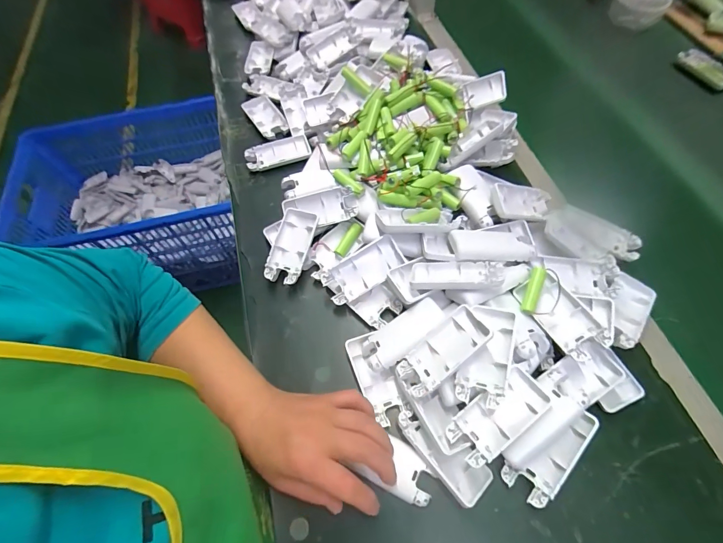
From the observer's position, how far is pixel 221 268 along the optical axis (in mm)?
1197

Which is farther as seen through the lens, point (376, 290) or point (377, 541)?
point (376, 290)

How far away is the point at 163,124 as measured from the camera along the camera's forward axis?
1.25m

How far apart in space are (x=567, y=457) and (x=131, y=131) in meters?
1.50

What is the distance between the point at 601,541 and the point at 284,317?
37.0cm

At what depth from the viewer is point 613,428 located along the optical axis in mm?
354

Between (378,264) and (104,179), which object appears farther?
(104,179)

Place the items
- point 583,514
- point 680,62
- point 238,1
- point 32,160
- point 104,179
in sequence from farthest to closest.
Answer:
point 104,179 > point 32,160 > point 238,1 > point 680,62 > point 583,514

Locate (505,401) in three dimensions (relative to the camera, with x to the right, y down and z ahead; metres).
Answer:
(0.138, 0.124, 0.347)

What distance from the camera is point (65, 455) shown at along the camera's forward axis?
18.6 centimetres

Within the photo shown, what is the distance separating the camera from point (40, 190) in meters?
1.16

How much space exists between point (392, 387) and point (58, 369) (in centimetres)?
28.4

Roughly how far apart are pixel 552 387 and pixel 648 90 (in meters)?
0.60

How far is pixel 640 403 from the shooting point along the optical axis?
1.178ft

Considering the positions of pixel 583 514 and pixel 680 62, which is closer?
pixel 583 514

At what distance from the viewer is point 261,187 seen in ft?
1.76

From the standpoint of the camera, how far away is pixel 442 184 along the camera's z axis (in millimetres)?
455

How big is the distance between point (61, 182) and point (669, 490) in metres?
1.61

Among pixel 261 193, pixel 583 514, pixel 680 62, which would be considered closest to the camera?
pixel 583 514

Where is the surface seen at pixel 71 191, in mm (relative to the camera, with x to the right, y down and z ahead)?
(-964, -264, 1205)

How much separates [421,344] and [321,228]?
0.665 feet

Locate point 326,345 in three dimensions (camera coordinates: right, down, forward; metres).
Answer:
(-0.040, 0.086, 0.417)

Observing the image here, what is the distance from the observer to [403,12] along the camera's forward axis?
712 millimetres
